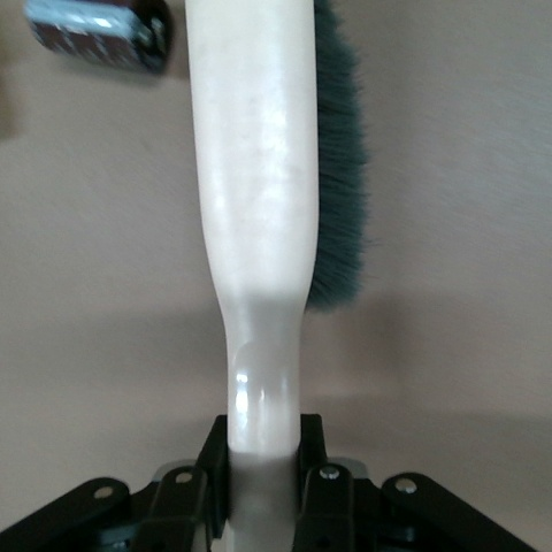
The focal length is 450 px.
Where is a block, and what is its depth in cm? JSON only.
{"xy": [97, 29], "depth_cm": 17.2}
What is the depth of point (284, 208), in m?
0.127
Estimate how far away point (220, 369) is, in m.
0.197
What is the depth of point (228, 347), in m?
0.134
